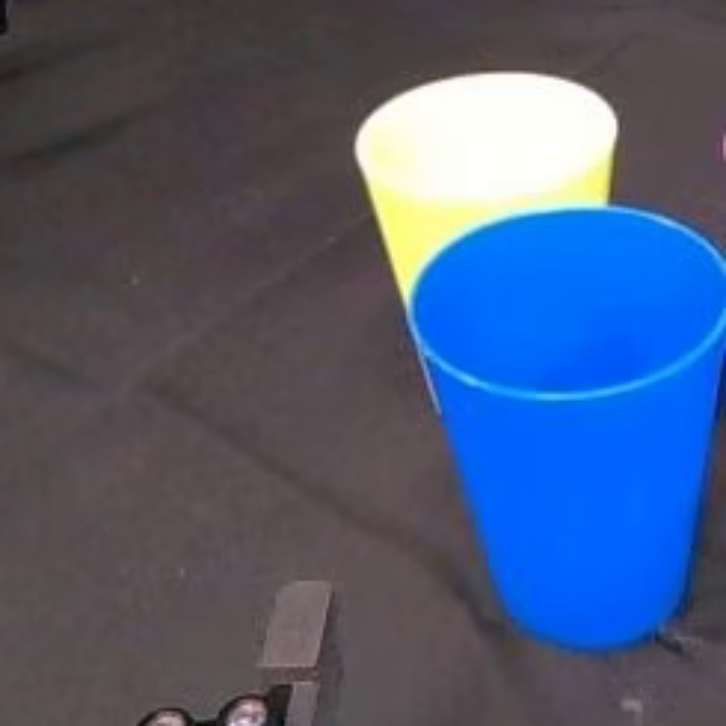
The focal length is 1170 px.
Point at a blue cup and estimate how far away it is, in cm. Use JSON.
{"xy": [570, 327], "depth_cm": 26.8}
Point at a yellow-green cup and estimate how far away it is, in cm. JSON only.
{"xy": [466, 149], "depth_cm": 31.6}
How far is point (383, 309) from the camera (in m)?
0.368
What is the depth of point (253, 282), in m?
0.386
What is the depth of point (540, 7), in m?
0.558
